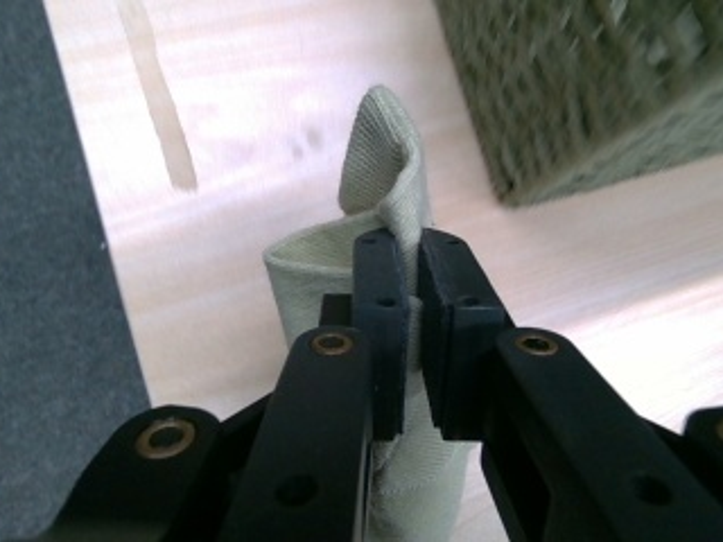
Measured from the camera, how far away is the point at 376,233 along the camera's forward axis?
4.31 inches

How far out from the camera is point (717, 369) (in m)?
0.203

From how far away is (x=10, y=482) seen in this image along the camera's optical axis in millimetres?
751

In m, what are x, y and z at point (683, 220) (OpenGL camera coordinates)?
(0.140, 0.022, -0.209)

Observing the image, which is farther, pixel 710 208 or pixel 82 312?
pixel 82 312

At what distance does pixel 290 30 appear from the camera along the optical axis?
198 millimetres

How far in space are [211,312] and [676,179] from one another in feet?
0.667

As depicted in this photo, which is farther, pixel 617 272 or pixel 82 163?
pixel 82 163

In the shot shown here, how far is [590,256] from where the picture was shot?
202 millimetres

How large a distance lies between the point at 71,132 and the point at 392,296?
90.7cm

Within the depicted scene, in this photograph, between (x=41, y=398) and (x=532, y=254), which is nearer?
(x=532, y=254)

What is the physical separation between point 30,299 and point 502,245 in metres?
0.825

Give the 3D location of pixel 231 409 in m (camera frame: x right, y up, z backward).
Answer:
(-0.047, -0.050, -0.179)

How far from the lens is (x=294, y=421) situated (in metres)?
0.062

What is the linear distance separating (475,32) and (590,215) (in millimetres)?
88

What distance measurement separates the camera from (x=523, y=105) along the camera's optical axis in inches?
6.50

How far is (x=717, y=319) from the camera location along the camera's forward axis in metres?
0.205

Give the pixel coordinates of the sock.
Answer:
(380,170)
